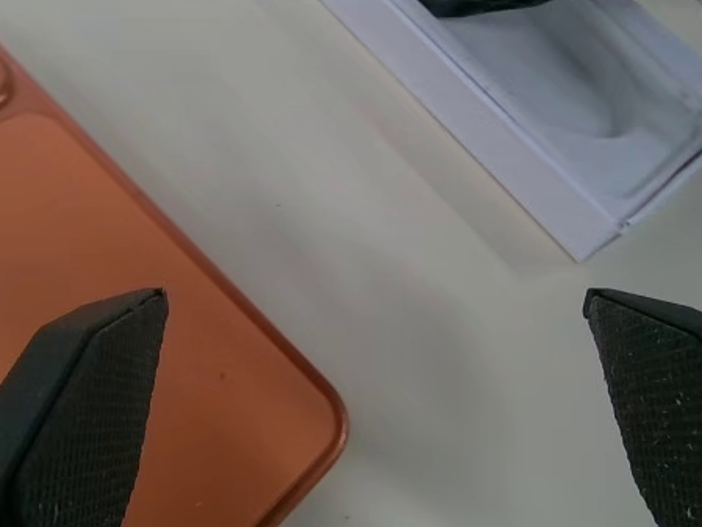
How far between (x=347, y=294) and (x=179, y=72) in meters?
0.089

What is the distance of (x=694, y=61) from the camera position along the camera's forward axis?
0.734 ft

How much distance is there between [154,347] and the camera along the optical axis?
9.8 centimetres

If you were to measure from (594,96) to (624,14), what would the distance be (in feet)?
0.107

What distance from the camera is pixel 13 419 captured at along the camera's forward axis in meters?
0.060

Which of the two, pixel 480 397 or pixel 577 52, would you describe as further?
pixel 577 52

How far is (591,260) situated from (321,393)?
0.110 metres

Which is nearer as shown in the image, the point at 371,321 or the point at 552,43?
the point at 371,321

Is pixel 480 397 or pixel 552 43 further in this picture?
pixel 552 43

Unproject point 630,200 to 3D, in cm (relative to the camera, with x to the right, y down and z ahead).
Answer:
(8.5, -1.9, 19.1)

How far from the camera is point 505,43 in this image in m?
0.225

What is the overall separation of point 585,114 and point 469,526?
146 mm

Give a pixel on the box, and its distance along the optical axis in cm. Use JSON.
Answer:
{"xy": [557, 113], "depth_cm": 21.7}

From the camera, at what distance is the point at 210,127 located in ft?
0.602

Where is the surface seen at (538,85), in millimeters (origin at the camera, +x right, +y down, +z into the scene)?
(66, -63, 220)

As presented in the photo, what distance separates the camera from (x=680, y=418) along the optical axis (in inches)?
3.13

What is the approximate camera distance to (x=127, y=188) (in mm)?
154

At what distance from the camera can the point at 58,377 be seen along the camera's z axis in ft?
0.216
